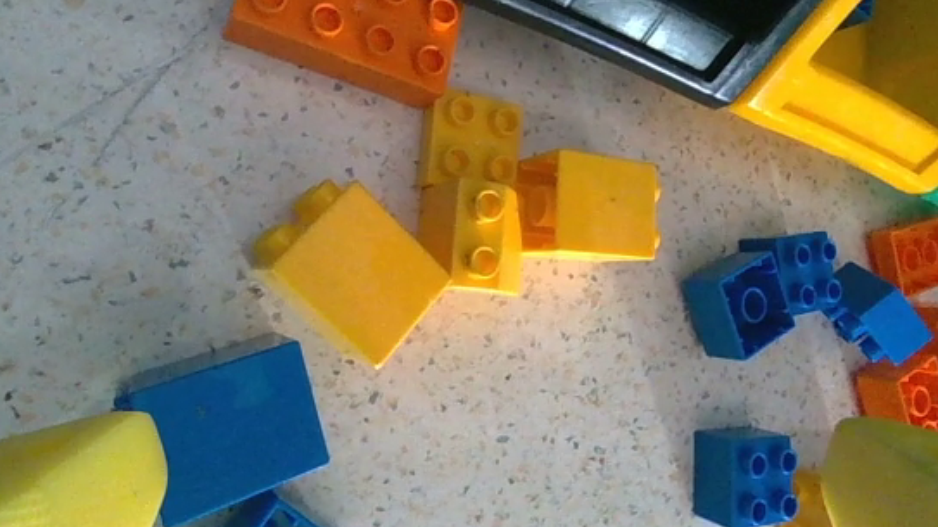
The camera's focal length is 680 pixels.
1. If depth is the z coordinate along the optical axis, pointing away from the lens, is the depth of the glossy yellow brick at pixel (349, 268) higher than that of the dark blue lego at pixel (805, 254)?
no
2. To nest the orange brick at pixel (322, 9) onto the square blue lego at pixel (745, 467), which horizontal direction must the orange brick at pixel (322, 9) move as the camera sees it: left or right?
right
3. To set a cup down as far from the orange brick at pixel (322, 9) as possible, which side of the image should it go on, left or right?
right
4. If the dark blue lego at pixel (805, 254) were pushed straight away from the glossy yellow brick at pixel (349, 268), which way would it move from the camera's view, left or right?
right
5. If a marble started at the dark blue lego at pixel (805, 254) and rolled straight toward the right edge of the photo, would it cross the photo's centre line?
no
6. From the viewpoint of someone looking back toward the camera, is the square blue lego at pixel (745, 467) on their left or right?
left
